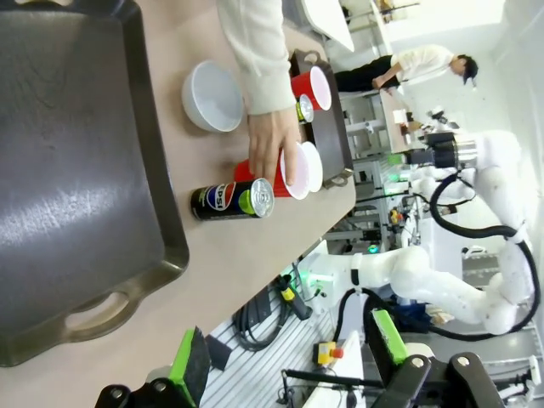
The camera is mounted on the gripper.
* **depth of point (94,41):** 0.300 m
* **distance point (150,269) to point (159,308):** 0.056 m
* **measured depth of point (26,143):** 0.236 m
* **point (405,378) camera depth:** 0.078 m
